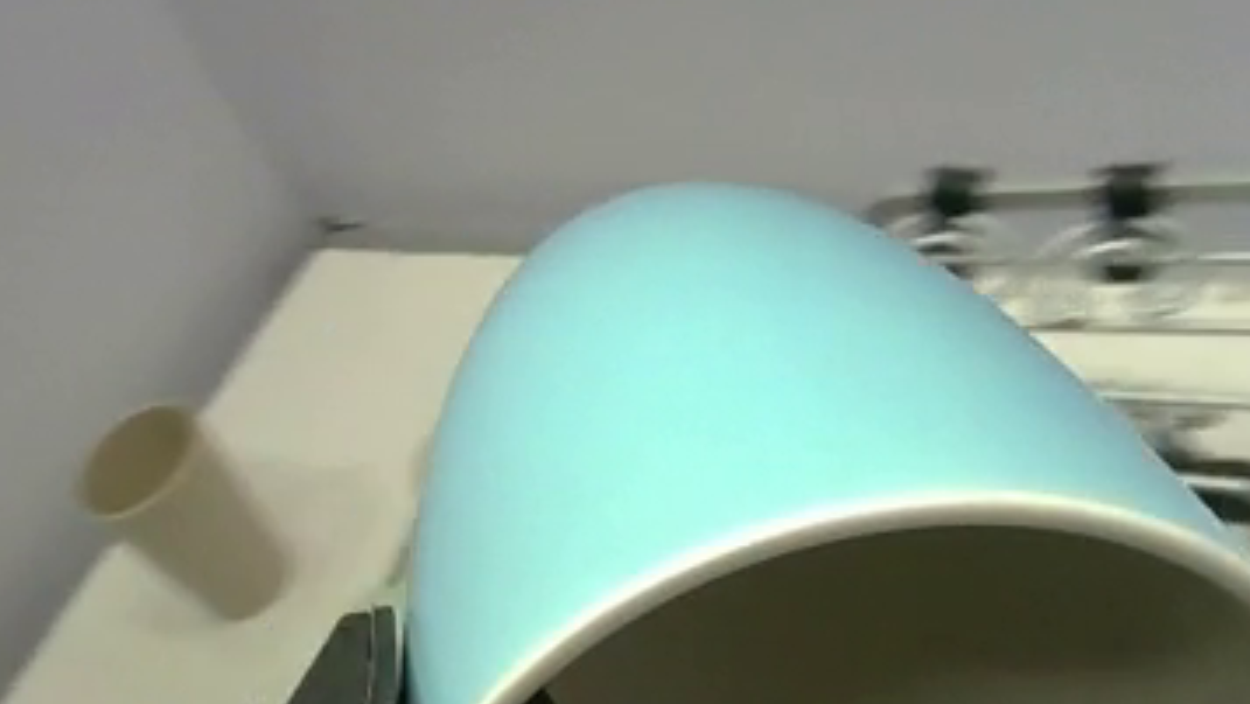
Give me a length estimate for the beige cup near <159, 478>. around 0.142 metres
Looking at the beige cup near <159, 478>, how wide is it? Around 0.069 metres across.
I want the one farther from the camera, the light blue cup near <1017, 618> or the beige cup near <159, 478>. The beige cup is further away.
